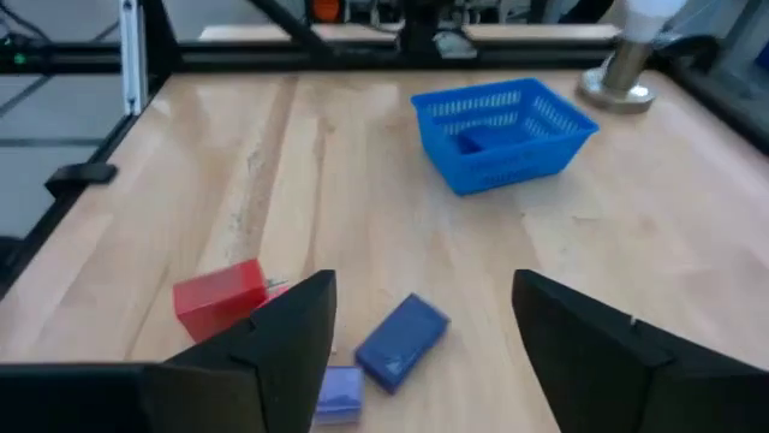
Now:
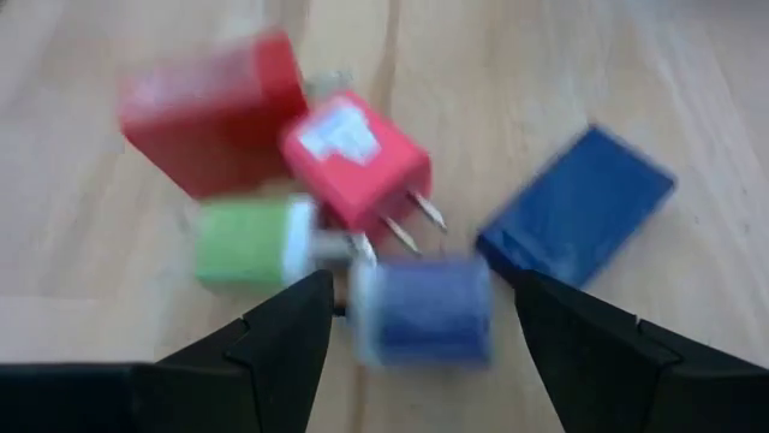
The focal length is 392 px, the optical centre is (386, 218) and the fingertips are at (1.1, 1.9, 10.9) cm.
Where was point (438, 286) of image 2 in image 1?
[333, 380]
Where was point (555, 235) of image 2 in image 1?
[391, 350]
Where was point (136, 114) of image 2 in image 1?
[183, 305]
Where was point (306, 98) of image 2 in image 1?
[267, 289]
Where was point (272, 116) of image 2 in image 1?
[249, 303]
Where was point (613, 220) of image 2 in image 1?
[418, 342]
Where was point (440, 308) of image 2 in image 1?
[334, 393]
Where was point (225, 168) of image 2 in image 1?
[221, 329]
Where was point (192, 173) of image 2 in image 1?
[204, 333]
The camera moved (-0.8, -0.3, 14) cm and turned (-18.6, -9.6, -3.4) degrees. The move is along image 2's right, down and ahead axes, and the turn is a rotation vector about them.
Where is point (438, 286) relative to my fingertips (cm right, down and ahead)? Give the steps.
Same point in image 1: (333, 380)
Lens distortion: small
Without the rotation = (333, 380) rotated by (18.6, 9.6, 3.4) degrees = (396, 242)
Shift in y = 242 - 286 = -44 px
Pixels from centre = 242 - 218 = 24 px
Depth = (focal length × move down - pixels from centre × move ahead) / shift = (392 × (-0.3) - 24 × 14) / (-44) = (-117.6 - 336) / (-44) = -453.6 / (-44) = 10.3 cm
Right of the camera = (x - centre x) × depth / focal length = (438 - 386) × 10.3 / 392 = 1.4 cm
Down from the camera = (y - centre y) × depth / focal length = (286 - 218) × 10.3 / 392 = 1.8 cm
From the fingertips = (right, down, depth) - fingertips = (1.4, 1.8, 10.3) - (1.1, 1.9, 10.9) = (0.3, -0.1, -0.6) cm
Would the fingertips close on that exact spot? yes
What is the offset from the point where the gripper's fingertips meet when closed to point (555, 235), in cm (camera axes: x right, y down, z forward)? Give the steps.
Same point in image 1: (391, 350)
Lens distortion: small
Without the rotation = (391, 350) rotated by (18.6, 9.6, 3.4) degrees = (452, 221)
Shift in x = 452 - 555 = -103 px
Pixels from centre = 452 - 386 = 66 px
Depth = (focal length × move right - pixels from centre × move ahead) / shift = (392 × (-0.8) - 66 × 14) / (-103) = (-313.6 - 924) / (-103) = -1237.6 / (-103) = 12.0 cm
Right of the camera = (x - centre x) × depth / focal length = (555 - 386) × 12.0 / 392 = 5.2 cm
Down from the camera = (y - centre y) × depth / focal length = (235 - 218) × 12.0 / 392 = 0.5 cm
From the fingertips = (right, down, depth) - fingertips = (5.2, 0.5, 12.0) - (1.1, 1.9, 10.9) = (4.1, -1.4, 1.1) cm
Would the fingertips close on that exact spot? maybe
